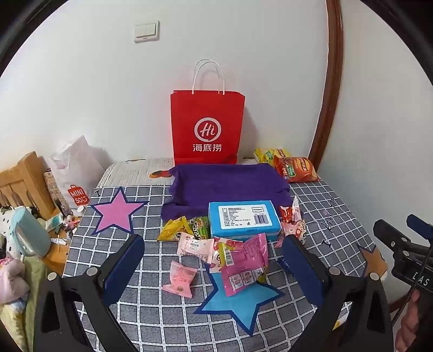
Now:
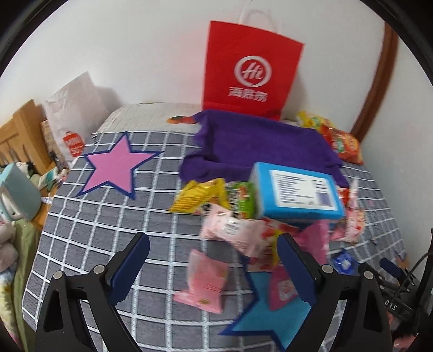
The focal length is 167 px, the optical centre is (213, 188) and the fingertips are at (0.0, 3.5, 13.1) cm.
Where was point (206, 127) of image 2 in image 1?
[177, 181]
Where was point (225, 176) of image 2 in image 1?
[191, 214]
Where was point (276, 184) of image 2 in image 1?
[222, 215]
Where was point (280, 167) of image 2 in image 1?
[227, 203]
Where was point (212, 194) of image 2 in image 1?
[180, 226]
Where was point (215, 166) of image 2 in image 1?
[184, 208]
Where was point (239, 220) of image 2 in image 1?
[198, 240]
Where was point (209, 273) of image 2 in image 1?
[183, 274]
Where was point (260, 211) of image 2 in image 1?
[211, 233]
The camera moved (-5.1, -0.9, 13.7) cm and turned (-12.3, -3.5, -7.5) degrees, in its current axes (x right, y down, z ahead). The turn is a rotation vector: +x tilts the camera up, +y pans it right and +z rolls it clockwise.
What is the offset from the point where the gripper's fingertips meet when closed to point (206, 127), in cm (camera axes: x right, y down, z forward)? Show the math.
Same point in image 1: (177, 181)
Lens distortion: small
Corrected for the turn = (177, 181) rotated by (12.3, 3.5, 7.5) degrees = (190, 140)
Shift in x = 190 - 206 = -16 px
Pixels from centre = 190 - 213 = -23 px
Depth = (focal length * move right - pixels from centre * move ahead) / shift = (167 * (-5.1) - (-23) * 13.7) / (-16) = (-851.7 - (-315.1)) / (-16) = -536.6 / (-16) = 33.5 cm
Right of the camera ~ -1.5 cm
Down from the camera ~ -12.8 cm
From the fingertips = (right, down, depth) - fingertips = (-1.5, -12.8, 33.5) - (0.0, 3.5, 13.1) = (-1.5, -16.3, 20.4) cm
Between the fingers? no
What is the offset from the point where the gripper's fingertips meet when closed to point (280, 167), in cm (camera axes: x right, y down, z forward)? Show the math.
Same point in image 1: (227, 203)
Lens distortion: too large to triangulate
Estimated depth ~ 24.3 cm
Right of the camera ~ 10.4 cm
Down from the camera ~ -3.2 cm
From the fingertips = (right, down, depth) - fingertips = (10.4, -3.2, 24.3) - (0.0, 3.5, 13.1) = (10.4, -6.7, 11.2) cm
Between the fingers? no
